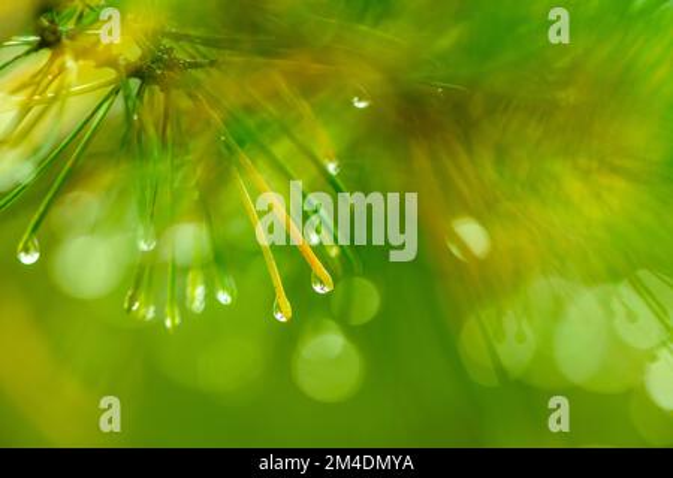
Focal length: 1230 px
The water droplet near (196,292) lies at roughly 15.4 centimetres from the camera.
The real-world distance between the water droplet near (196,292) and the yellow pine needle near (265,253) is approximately 1.5 centimetres.
